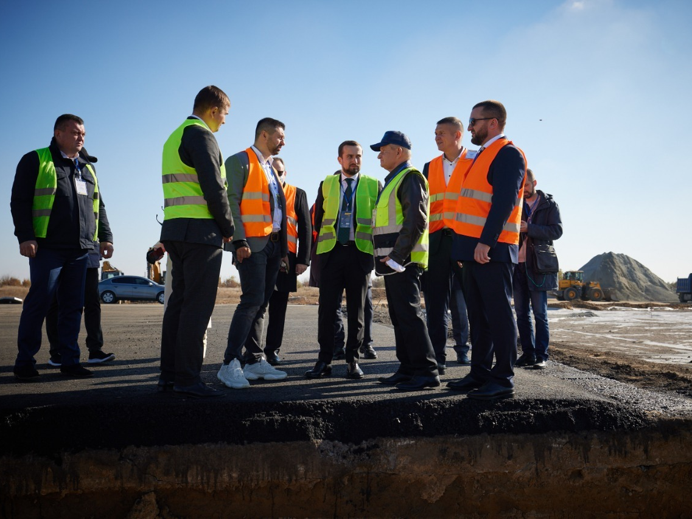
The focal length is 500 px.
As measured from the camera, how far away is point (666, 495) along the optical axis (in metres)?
3.10

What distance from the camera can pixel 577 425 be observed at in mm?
3171

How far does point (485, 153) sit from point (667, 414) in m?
2.14

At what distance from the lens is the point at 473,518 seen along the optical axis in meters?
3.07

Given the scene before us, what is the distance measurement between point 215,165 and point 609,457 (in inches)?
124

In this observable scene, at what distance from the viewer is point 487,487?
121 inches

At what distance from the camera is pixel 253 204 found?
13.3ft

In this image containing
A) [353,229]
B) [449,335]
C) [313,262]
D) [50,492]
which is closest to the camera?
[50,492]

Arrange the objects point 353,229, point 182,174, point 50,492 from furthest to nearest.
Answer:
point 353,229 → point 182,174 → point 50,492

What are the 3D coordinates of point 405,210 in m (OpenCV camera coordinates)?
(0.46, -0.38, 3.91)

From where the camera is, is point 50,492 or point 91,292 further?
point 91,292

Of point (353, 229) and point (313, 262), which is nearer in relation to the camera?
point (353, 229)

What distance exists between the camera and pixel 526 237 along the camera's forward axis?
5.62 metres

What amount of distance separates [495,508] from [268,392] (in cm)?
166

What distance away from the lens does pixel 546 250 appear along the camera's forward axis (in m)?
5.50

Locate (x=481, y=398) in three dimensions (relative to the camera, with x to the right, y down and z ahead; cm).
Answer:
(89, 91, 330)

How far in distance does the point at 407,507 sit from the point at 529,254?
3362mm

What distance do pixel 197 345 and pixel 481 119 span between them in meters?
2.67

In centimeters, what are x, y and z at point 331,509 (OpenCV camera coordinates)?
(-8, 147, 297)

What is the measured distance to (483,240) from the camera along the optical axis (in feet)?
11.6

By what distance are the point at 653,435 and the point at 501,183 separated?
1.90m

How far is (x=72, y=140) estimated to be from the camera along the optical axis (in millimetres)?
4494
